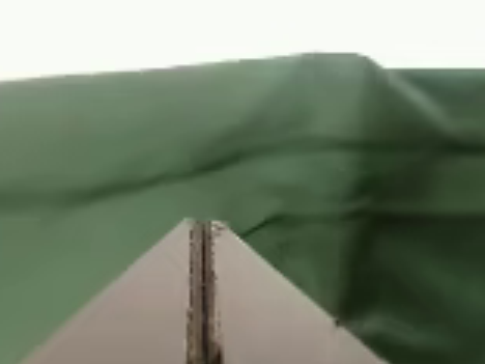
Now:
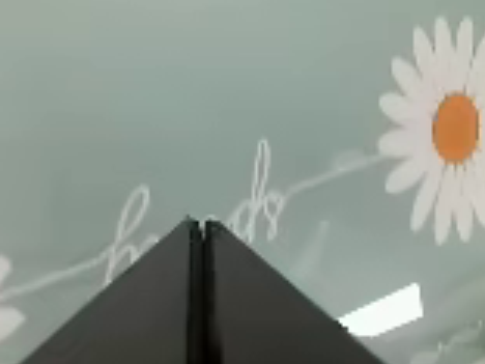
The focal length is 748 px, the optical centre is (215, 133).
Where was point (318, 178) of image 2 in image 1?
out of view
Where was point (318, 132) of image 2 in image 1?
out of view
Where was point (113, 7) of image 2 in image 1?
out of view
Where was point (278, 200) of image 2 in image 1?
out of view
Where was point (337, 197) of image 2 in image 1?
out of view
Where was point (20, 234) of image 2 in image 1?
out of view
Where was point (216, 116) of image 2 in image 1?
out of view
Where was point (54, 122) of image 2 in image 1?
out of view
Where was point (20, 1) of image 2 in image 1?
out of view
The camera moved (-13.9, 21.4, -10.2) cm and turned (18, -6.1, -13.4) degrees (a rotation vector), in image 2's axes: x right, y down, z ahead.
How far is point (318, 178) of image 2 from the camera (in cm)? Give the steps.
In image 1: out of view, so can't triangulate
Depth by eye ≈ 35.6 cm
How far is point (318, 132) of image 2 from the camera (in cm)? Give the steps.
In image 1: out of view, so can't triangulate
Depth by eye ≈ 35.5 cm
